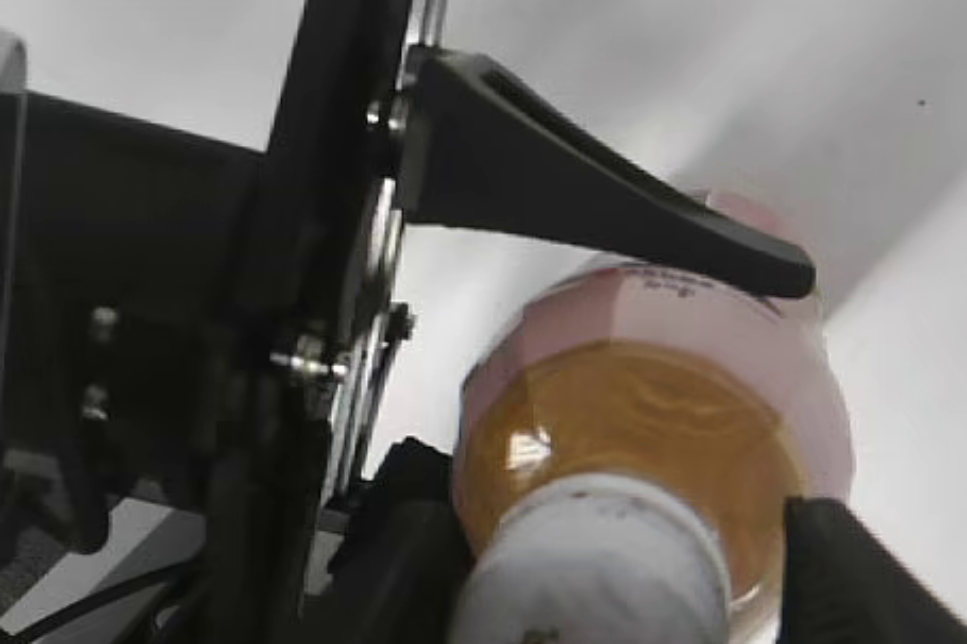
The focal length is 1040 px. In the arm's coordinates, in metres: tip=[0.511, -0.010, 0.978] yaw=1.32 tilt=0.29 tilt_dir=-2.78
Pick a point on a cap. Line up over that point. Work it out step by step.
Cap: at (583, 642)
Going straight down, the gripper lands at: (621, 583)
Error right in the picture ≈ 0.000 m
Error up in the picture ≈ 0.004 m
Picture right, in the arm's axes = (cos(yaw), sin(yaw)) = (cos(1.32), sin(1.32)) = (0.248, 0.969)
Picture up, in the arm's axes = (-sin(yaw), cos(yaw)) = (-0.969, 0.248)
Move = error right · picture right + error up · picture up = 0.000 · (0.248, 0.969) + 0.004 · (-0.969, 0.248) = (-0.004, 0.001) m
Goal = tip + move = (0.511, -0.010) + (-0.004, 0.001) = (0.507, -0.009) m
Distance to move = √((-0.004)² + 0.001²) = 0.004 m
Lined up to begin with (within 0.02 m)? 0.004 < 0.02, so yes
